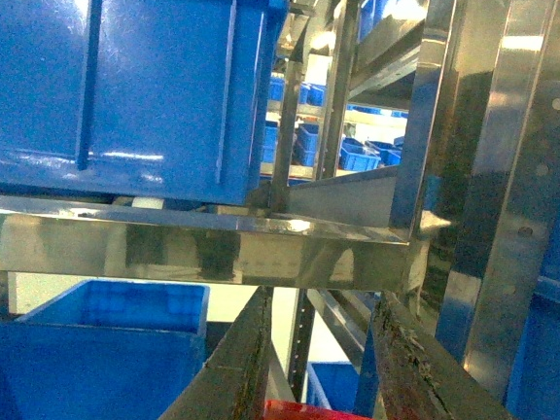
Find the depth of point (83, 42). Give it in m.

0.279 meters

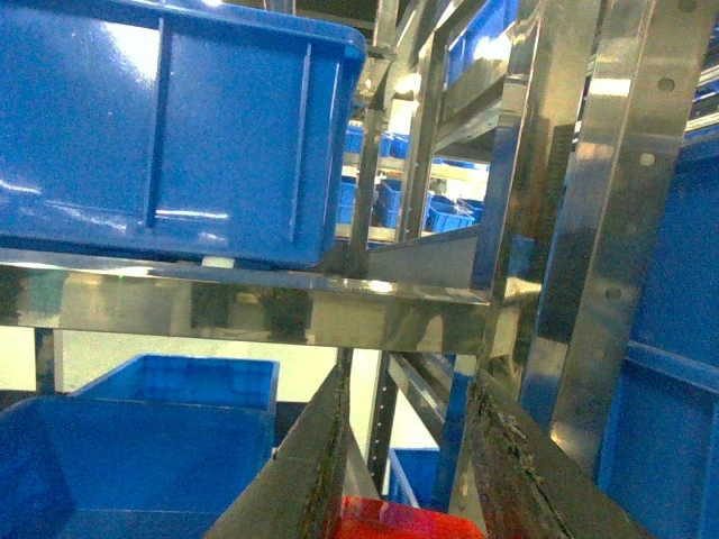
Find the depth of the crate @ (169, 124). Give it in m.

0.313 meters

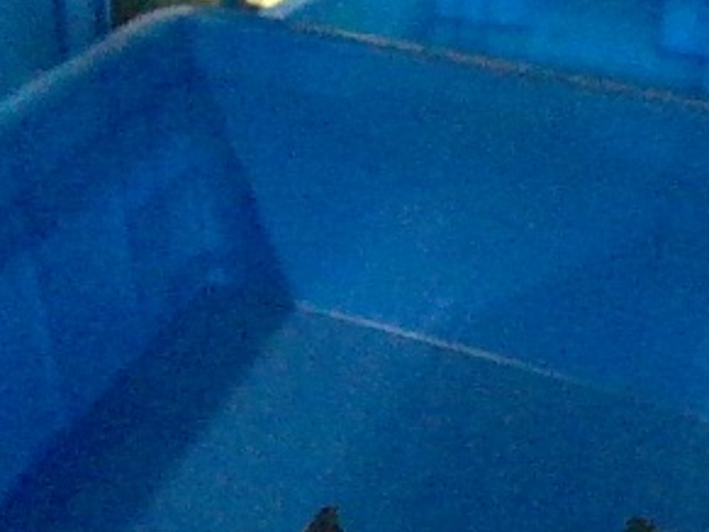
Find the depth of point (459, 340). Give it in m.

0.531 meters

